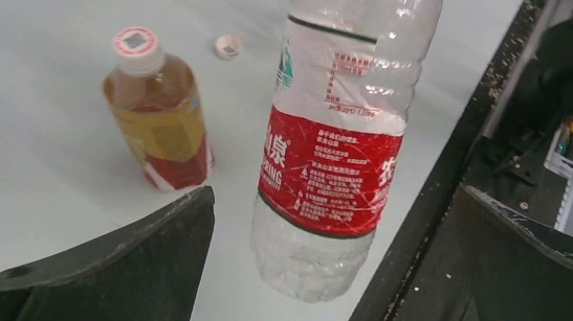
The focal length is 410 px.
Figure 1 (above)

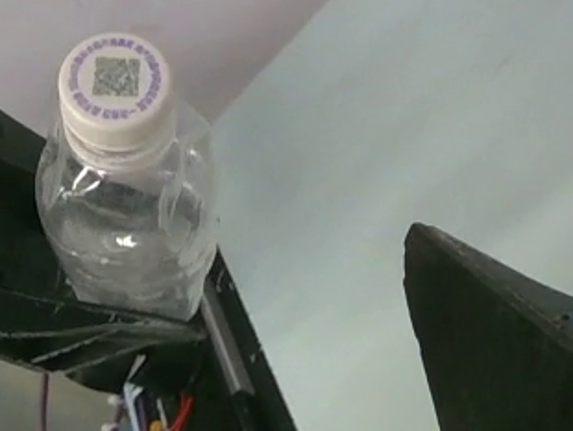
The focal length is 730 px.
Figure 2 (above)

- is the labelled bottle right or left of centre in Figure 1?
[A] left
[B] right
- [A]
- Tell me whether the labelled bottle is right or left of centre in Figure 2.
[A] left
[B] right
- [A]
